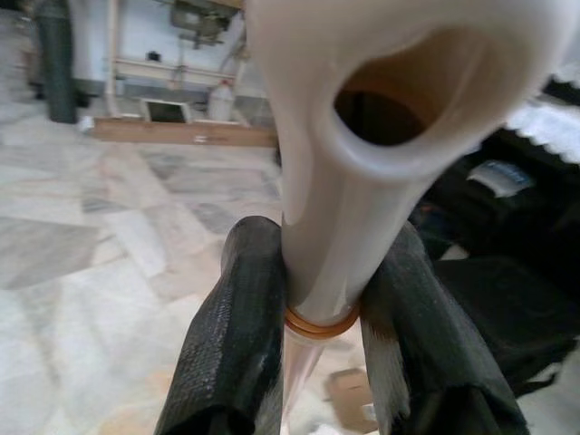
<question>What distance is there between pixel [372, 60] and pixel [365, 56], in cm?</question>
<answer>Approximately 0.6 centimeters.</answer>
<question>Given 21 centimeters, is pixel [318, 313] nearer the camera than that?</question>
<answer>yep</answer>
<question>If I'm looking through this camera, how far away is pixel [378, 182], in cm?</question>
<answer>The depth is 6.8 centimeters.</answer>
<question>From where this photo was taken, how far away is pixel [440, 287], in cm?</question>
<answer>About 7.3 centimeters.</answer>
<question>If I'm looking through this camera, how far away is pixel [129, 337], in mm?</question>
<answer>963 millimeters or so.</answer>
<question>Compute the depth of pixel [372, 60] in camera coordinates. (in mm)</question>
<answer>The camera is 69 millimeters from pixel [372, 60].</answer>
